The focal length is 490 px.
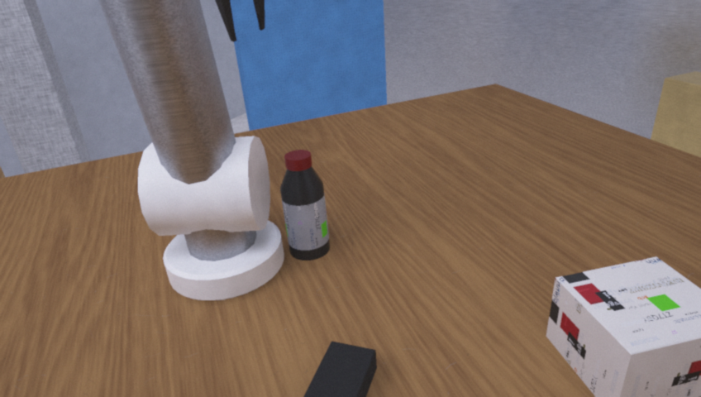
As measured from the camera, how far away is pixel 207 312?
51.3 cm

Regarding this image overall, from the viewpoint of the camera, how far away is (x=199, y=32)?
416 mm

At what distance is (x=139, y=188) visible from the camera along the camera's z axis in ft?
1.593

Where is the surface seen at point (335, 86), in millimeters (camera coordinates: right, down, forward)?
(-49, -362, 1576)

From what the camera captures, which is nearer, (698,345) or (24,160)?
(698,345)

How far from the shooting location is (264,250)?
546 mm

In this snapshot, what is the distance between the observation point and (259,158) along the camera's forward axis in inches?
21.18

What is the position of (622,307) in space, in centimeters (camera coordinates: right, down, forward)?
(21.2, 8.4, 37.9)

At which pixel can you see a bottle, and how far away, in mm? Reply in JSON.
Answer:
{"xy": [304, 208], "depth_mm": 549}

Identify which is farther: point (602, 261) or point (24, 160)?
point (24, 160)

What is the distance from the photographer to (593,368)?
0.385m

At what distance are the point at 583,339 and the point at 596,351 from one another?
0.016 m

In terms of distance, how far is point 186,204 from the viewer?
48.8 centimetres

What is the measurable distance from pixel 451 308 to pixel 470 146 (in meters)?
0.427

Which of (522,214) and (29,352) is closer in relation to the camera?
(29,352)

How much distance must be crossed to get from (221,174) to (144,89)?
106 millimetres

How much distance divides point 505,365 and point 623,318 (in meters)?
0.105

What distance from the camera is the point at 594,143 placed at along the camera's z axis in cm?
82.7
